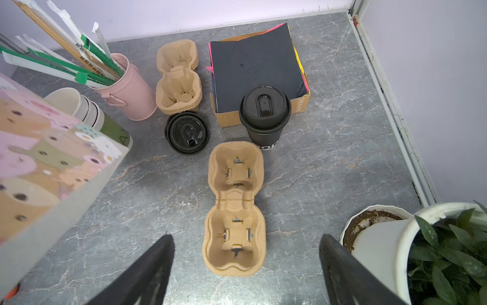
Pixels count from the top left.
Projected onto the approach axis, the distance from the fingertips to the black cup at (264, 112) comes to 0.21 metres.
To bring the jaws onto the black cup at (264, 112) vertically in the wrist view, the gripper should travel 0.01 metres up.
